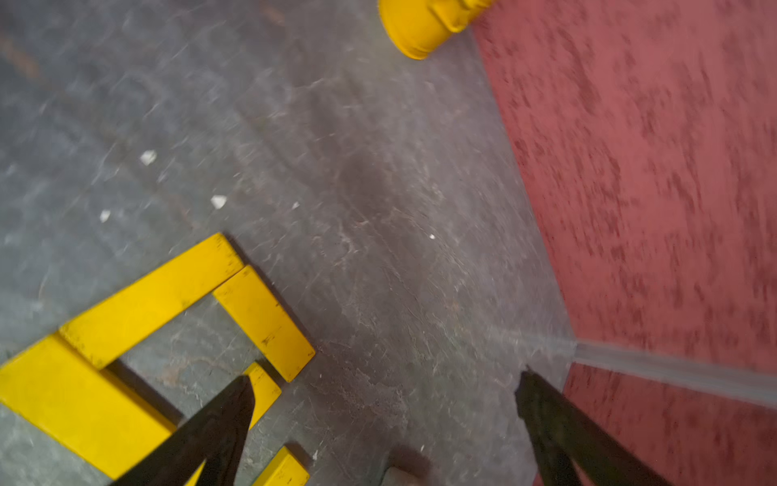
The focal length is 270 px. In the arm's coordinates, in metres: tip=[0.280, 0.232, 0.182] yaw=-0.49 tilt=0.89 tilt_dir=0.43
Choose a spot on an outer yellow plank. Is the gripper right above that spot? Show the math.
Outer yellow plank: at (71, 399)
Where the gripper would land: (271, 340)
Gap right in the image ≈ -0.102 m
Gap up in the image ≈ -0.021 m
Image right, in the arm's axes = (cos(yaw), sin(yaw)) = (cos(-0.49), sin(-0.49)) = (0.882, -0.471)
Image up, in the arm's axes = (-sin(yaw), cos(yaw)) = (0.471, 0.882)
Move = gap right * image right + gap up * image up = -0.102 * (0.882, -0.471) + (-0.021) * (0.471, 0.882) = (-0.100, 0.030) m
New position = tip + move = (0.280, 0.232) + (-0.100, 0.030) = (0.180, 0.262) m
Length of the move = sqrt((-0.100)^2 + 0.030^2) = 0.104 m
Lined up (within 0.02 m)? 0.104 >= 0.02, so no
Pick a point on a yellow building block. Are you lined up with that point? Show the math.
Yellow building block: at (265, 389)
Where the gripper would land: (271, 340)
Gap right in the image ≈ -0.001 m
Gap up in the image ≈ -0.032 m
Image right, in the arm's axes = (cos(yaw), sin(yaw)) = (cos(-0.49), sin(-0.49)) = (0.882, -0.471)
Image up, in the arm's axes = (-sin(yaw), cos(yaw)) = (0.471, 0.882)
Move = gap right * image right + gap up * image up = -0.001 * (0.882, -0.471) + (-0.032) * (0.471, 0.882) = (-0.016, -0.028) m
New position = tip + move = (0.280, 0.232) + (-0.016, -0.028) = (0.264, 0.204) m
Length of the move = sqrt((-0.016)^2 + (-0.028)^2) = 0.032 m
Lined up (within 0.02 m)? 0.032 >= 0.02, so no
